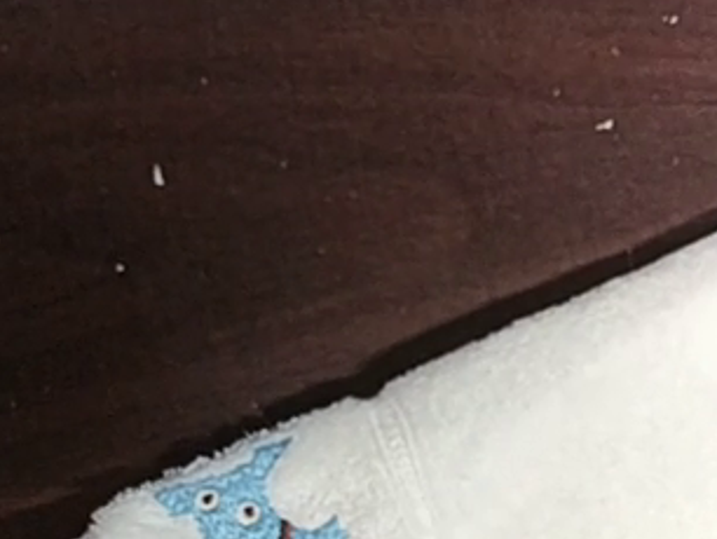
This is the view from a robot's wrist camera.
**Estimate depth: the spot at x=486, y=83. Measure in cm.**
Roughly 19.8 centimeters.

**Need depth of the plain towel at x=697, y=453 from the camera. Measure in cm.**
Roughly 21.4 centimeters.

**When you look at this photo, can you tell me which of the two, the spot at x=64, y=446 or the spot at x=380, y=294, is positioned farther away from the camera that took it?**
The spot at x=380, y=294.

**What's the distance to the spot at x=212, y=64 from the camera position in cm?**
Roughly 17.4 centimeters.

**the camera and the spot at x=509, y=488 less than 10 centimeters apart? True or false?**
False.

